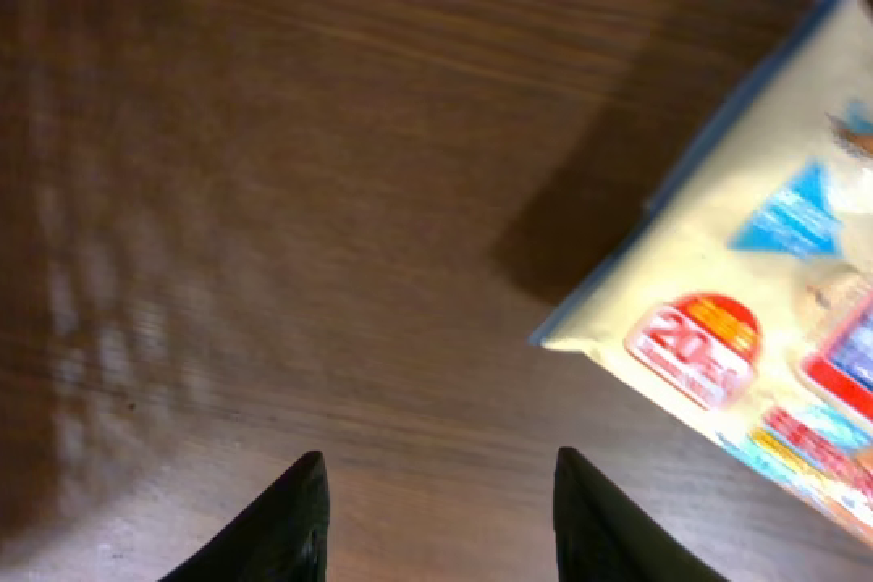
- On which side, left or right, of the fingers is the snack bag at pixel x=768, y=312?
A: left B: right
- B
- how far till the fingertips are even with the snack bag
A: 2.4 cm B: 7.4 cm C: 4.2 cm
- B
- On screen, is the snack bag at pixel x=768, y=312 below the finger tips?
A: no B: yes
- A
